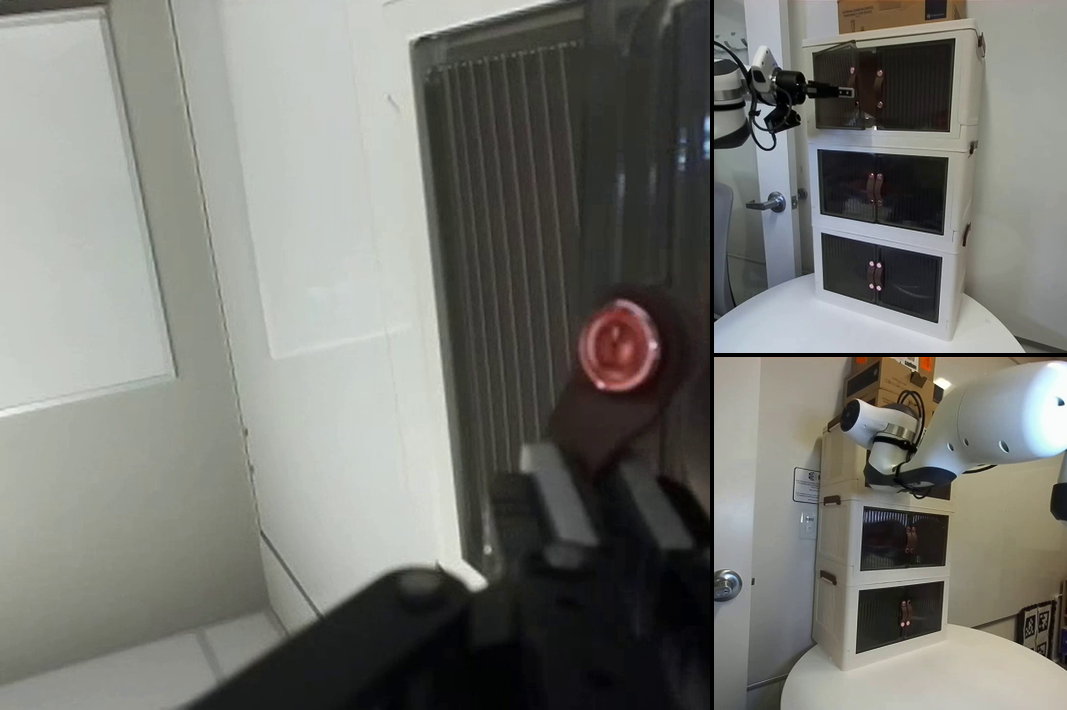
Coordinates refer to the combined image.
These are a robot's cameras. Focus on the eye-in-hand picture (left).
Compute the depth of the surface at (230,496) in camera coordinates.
217 cm
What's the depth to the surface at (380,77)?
39 cm
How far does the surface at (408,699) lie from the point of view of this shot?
11 cm
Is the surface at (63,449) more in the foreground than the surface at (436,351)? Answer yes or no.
no
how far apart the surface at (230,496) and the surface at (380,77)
185 cm
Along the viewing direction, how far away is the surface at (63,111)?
206 cm
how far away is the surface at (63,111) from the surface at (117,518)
83 cm
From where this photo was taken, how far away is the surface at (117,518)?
212 cm
